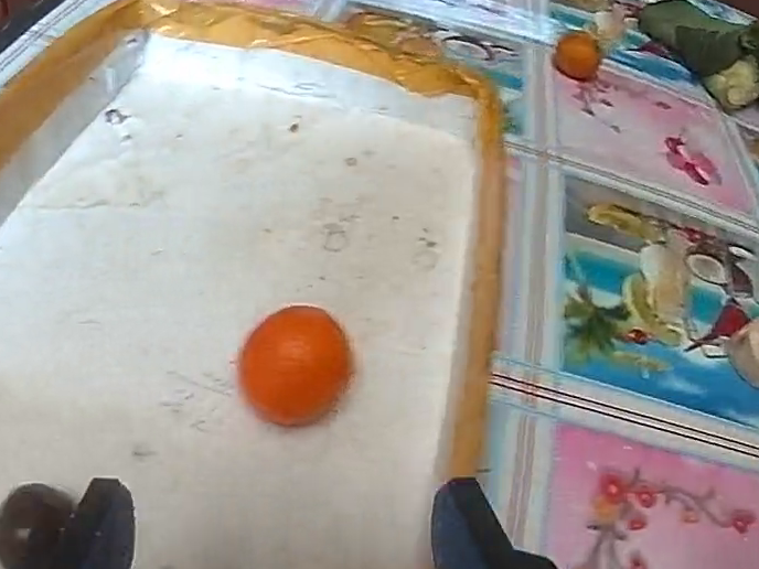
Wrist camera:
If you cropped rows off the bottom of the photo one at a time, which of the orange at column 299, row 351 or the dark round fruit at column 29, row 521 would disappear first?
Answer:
the dark round fruit
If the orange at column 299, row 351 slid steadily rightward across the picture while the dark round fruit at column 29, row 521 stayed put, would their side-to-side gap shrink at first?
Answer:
no
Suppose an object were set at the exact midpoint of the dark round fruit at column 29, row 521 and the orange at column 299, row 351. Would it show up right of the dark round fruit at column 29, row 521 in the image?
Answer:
yes
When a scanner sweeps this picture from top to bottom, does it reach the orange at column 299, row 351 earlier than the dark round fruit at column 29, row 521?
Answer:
yes
